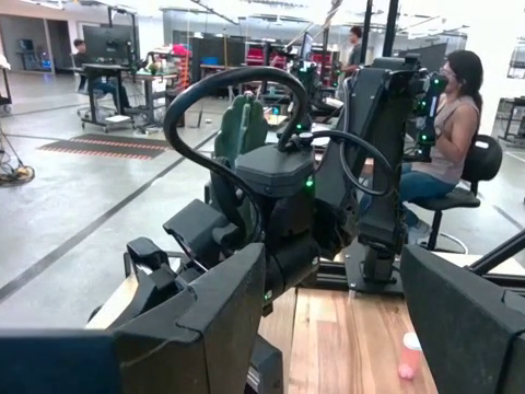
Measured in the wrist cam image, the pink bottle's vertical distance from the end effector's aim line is thirty-one centimetres down.
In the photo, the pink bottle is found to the right of the gripper.
